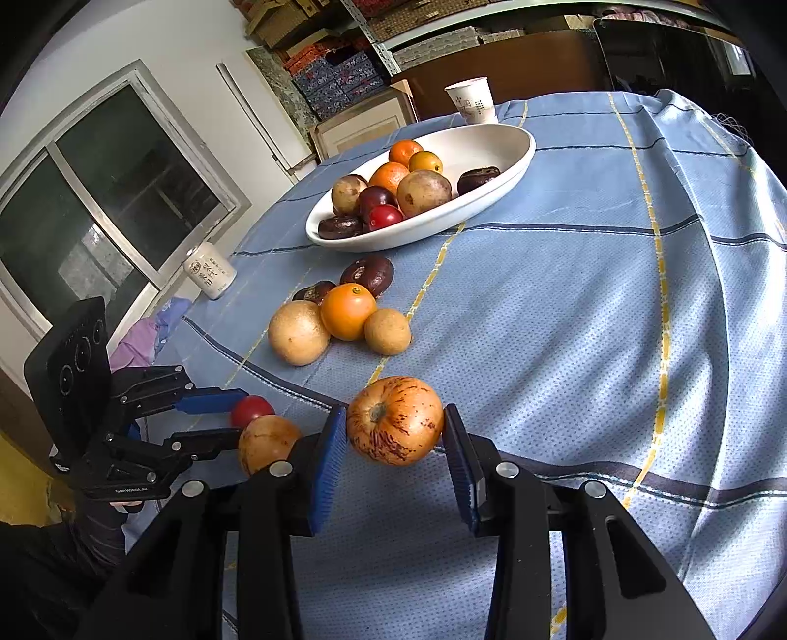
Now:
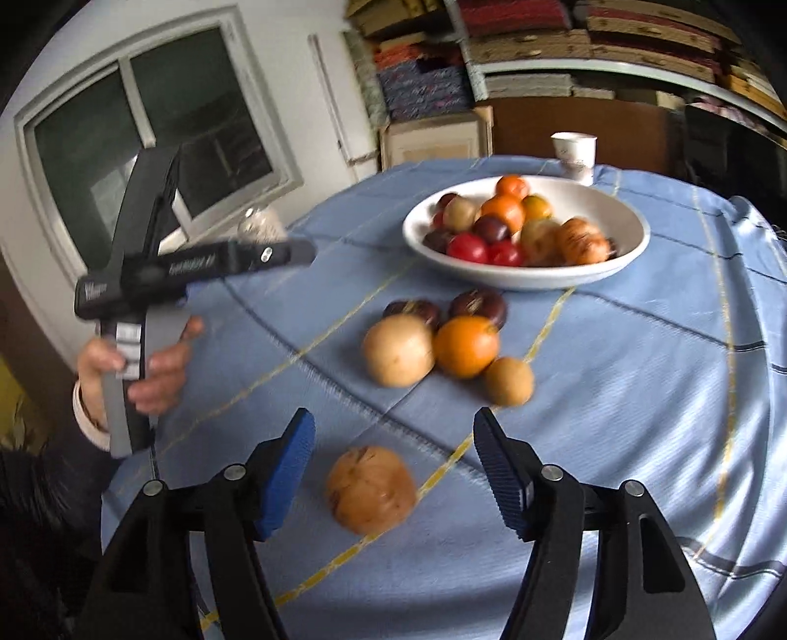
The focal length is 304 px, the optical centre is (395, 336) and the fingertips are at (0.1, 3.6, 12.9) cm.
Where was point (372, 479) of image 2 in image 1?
[259, 434]
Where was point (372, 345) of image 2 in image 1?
[271, 335]
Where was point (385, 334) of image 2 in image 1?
[278, 321]
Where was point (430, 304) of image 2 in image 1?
[327, 283]
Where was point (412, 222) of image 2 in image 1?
[312, 216]
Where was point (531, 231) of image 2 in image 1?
[403, 186]
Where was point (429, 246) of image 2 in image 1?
[323, 233]
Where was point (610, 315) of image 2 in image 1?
[502, 239]
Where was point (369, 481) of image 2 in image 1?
[257, 436]
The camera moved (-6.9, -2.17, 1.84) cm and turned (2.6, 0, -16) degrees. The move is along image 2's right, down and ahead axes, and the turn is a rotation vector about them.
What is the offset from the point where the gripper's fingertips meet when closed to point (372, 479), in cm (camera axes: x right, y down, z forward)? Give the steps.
Same point in image 1: (259, 434)
Lens distortion: too large to triangulate
Depth by eye ≈ 11.8 cm
Right of the camera ≈ -1.0 cm
Down from the camera ≈ 6.1 cm
From the fingertips = (right, down, depth) - fingertips = (-1.0, 6.1, 11.8) - (0.1, 3.6, 12.9) = (-1.1, 2.5, -1.1) cm
Between the fingers? no
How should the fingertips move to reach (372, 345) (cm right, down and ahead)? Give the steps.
Same point in image 1: (271, 335)
Lens distortion: too large to triangulate
Depth by eye ≈ 18.0 cm
Right of the camera = (x - centre x) × depth / focal length = (372 - 395) × 18.0 / 304 = -1.4 cm
Down from the camera = (y - centre y) × depth / focal length = (345 - 336) × 18.0 / 304 = 0.5 cm
From the fingertips = (right, down, depth) - fingertips = (-1.4, 0.5, 18.0) - (0.1, 3.6, 12.9) = (-1.5, -3.1, 5.1) cm
Between the fingers? no
